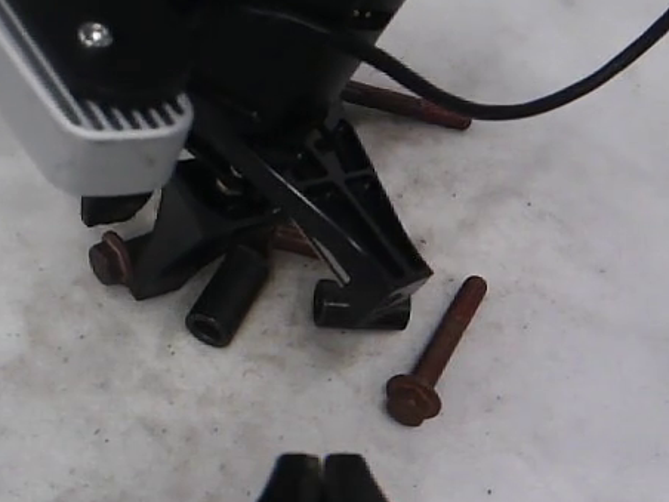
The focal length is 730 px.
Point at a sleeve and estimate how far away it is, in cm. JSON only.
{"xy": [225, 296], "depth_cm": 25.5}
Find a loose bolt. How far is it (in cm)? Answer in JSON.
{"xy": [437, 354], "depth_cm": 26.7}
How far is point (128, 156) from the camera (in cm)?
13.3
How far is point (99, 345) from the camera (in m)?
0.251
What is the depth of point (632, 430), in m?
0.279
